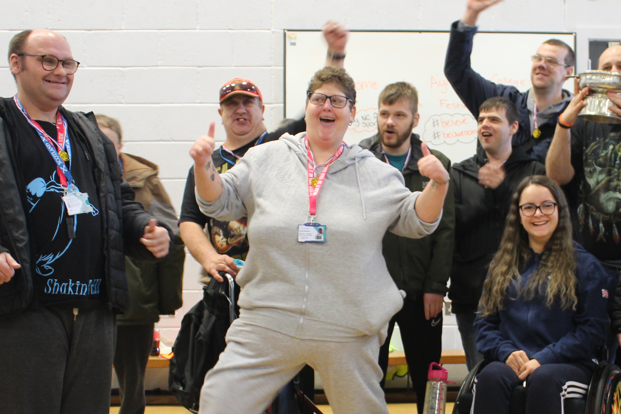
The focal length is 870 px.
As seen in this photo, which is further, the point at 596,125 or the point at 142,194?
the point at 142,194

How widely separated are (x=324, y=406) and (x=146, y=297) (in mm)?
1622

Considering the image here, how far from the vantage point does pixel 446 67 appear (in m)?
3.29

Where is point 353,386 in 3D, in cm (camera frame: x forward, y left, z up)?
(254, -13, -53)

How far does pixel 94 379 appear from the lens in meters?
2.40

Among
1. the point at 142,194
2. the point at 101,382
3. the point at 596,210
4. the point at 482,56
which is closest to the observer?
the point at 101,382

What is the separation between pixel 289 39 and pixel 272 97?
36 cm

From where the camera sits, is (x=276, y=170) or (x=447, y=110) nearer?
(x=276, y=170)

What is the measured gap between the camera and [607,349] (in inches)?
111

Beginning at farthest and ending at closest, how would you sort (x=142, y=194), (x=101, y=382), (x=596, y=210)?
(x=142, y=194)
(x=596, y=210)
(x=101, y=382)

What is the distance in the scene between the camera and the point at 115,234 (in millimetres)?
2459

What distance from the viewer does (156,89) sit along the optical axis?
5439mm

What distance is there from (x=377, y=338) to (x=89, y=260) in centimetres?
85

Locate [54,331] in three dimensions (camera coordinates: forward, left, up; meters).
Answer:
(2.32, 0.64, -0.32)

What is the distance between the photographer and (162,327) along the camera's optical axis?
543cm

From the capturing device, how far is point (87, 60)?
547cm

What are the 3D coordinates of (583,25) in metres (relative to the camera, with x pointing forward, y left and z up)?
(5.25, -1.67, 1.12)

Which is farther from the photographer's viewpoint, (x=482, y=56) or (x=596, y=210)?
(x=482, y=56)

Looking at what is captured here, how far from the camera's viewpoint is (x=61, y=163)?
2.40 meters

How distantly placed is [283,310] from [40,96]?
858 mm

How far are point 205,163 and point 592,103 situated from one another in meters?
1.32

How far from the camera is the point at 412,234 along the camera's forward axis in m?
2.61

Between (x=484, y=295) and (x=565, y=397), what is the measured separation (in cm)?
46
